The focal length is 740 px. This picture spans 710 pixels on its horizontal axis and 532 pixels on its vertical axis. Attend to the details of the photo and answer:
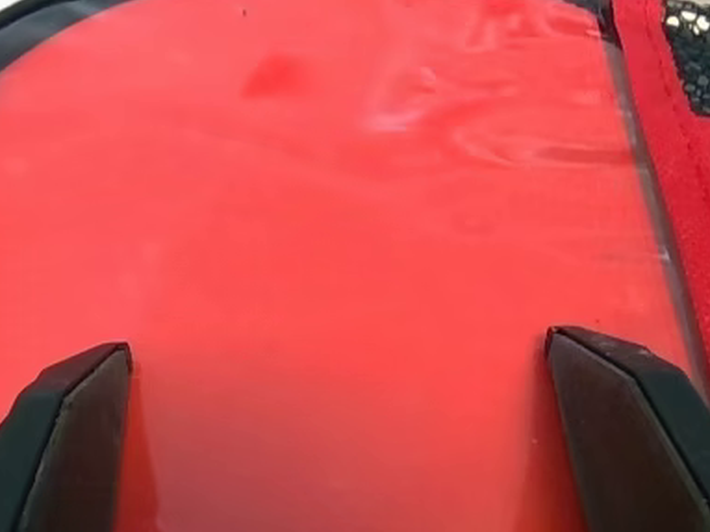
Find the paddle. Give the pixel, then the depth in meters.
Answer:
[271,278], 0.137 meters

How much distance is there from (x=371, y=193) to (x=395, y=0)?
6.1 cm

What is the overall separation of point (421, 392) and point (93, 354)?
0.05 m

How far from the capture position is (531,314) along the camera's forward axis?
0.13 meters

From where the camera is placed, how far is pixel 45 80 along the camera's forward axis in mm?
171

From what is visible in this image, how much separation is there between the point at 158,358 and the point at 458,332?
5.3 cm

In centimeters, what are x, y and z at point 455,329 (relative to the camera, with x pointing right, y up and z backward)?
(1.7, -1.1, -13.0)

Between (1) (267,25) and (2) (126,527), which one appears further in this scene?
(1) (267,25)

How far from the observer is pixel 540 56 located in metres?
0.17

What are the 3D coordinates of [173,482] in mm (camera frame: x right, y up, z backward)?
(-29, -34, -111)

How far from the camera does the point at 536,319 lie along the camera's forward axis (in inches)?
5.15

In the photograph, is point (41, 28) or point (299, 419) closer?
point (299, 419)

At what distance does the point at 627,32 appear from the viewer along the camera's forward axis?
17.5 centimetres

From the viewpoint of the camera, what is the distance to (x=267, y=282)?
0.14 meters

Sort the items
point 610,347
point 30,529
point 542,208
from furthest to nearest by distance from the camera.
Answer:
point 542,208 → point 610,347 → point 30,529

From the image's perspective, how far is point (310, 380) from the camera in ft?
0.40

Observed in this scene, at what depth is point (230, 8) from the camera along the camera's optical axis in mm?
186

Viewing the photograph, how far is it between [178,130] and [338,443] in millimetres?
82
